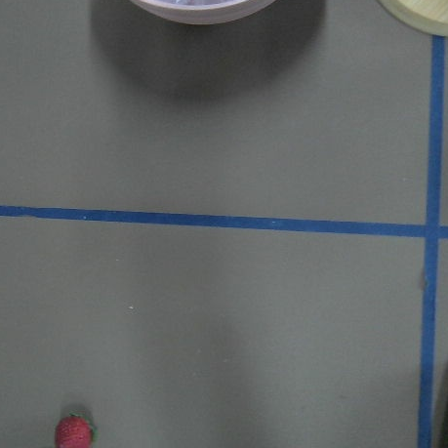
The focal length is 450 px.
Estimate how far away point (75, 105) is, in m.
0.408
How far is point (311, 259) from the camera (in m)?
0.372
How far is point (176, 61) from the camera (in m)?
0.394
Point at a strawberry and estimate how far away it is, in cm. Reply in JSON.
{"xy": [75, 432], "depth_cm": 37.4}
